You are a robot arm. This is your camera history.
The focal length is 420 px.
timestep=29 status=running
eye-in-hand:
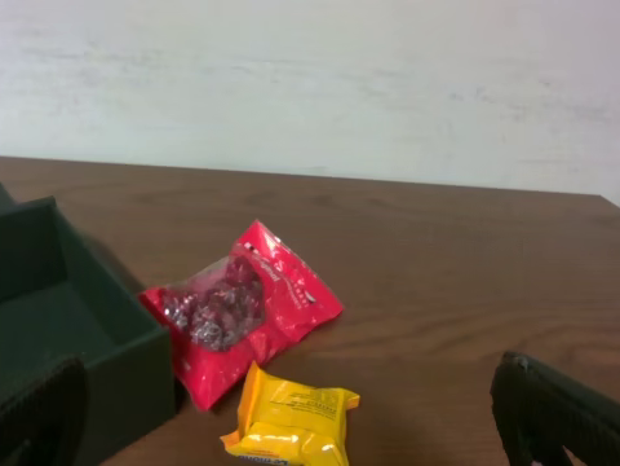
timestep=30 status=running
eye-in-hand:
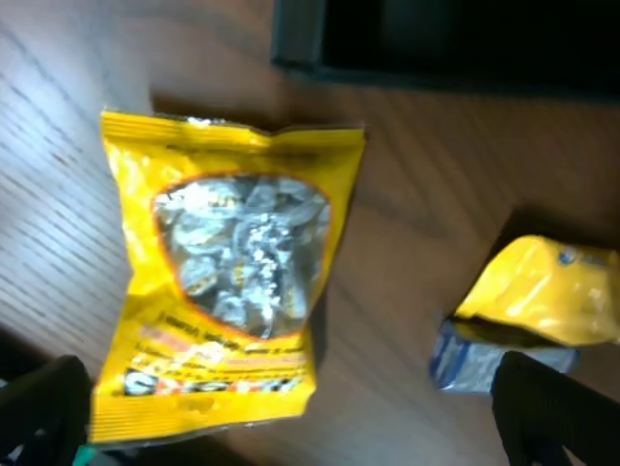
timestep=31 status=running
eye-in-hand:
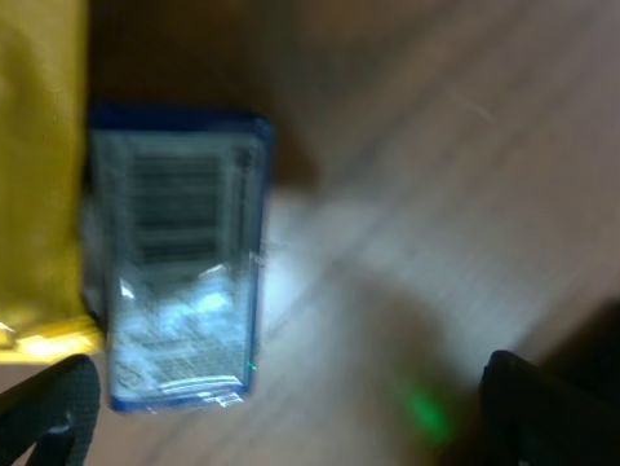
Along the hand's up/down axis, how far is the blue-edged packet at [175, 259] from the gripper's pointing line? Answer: The up/down move of the end effector in its own frame that lines it up with the blue-edged packet at [175, 259] is 25 millimeters up.
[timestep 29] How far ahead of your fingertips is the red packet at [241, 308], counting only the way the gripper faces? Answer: Looking down the gripper's axis, the fingertips are behind the red packet at [241, 308] by 187 millimeters.
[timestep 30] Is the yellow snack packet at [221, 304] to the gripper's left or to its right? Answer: The side of the gripper that the yellow snack packet at [221, 304] is on is the left.
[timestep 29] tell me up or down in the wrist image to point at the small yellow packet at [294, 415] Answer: To line up on the small yellow packet at [294, 415], the camera view shows the gripper should go down.
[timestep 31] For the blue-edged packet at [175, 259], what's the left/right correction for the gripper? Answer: Measured sideways from the fingers, the position of the blue-edged packet at [175, 259] is 25 millimeters left.
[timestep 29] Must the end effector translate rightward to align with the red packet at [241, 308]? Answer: no
